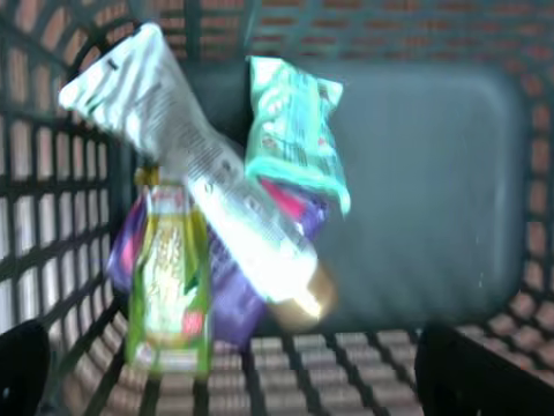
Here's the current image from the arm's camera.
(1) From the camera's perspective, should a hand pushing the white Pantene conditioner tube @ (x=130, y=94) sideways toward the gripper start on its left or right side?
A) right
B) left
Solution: B
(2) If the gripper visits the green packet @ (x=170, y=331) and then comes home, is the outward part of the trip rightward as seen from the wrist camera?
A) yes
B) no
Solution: B
